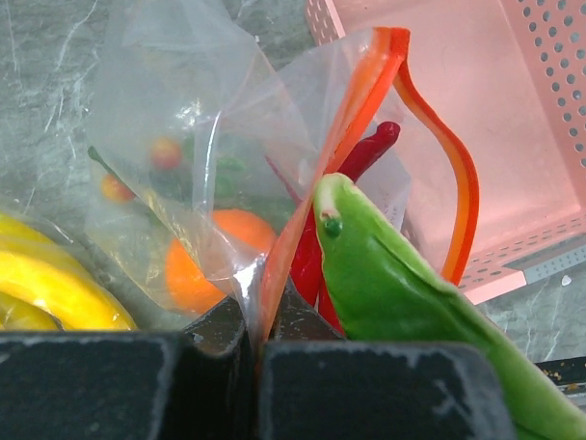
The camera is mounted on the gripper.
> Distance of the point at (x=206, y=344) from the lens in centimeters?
7.2
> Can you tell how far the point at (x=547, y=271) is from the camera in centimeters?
26.9
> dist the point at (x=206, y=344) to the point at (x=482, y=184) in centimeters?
34.8
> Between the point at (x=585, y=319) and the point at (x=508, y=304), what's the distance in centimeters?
8.0
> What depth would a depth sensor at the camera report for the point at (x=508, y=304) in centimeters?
35.0
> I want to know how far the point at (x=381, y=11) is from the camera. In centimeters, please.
35.7
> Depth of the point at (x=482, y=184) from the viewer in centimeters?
35.5
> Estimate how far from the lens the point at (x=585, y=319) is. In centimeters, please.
35.8
